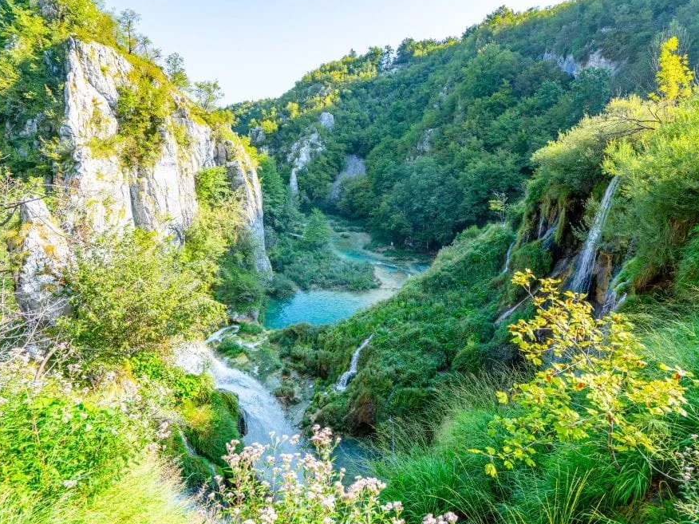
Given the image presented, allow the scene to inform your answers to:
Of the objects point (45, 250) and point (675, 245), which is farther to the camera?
point (45, 250)

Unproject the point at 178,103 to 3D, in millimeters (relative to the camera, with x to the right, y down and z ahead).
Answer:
(-11692, -10981, 24071)

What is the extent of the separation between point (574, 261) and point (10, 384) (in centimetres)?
1193

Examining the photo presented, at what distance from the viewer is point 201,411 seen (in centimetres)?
940

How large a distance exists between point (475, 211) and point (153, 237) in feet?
104

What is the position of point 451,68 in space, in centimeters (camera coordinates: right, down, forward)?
(2153, -4068, 6903)

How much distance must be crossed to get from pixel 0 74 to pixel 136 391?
22450mm

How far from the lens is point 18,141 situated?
60.8ft

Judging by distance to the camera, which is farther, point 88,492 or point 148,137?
point 148,137

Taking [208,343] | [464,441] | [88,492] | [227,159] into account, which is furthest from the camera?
[227,159]

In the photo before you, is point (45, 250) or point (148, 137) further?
point (148, 137)

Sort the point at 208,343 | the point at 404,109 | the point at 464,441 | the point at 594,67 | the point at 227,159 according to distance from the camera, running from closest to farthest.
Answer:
1. the point at 464,441
2. the point at 208,343
3. the point at 227,159
4. the point at 594,67
5. the point at 404,109

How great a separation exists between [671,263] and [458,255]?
13.4 metres

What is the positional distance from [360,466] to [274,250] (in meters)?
31.5

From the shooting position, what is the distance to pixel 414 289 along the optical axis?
55.9ft

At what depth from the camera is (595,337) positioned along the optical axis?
251 cm

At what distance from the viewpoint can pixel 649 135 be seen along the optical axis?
8.10m

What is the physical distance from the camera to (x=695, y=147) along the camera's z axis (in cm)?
475

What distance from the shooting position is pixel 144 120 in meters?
21.1

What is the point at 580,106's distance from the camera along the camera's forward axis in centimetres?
3743

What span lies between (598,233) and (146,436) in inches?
389

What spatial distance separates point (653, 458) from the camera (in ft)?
7.91

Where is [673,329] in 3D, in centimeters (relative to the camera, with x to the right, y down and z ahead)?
(372, 78, 363)
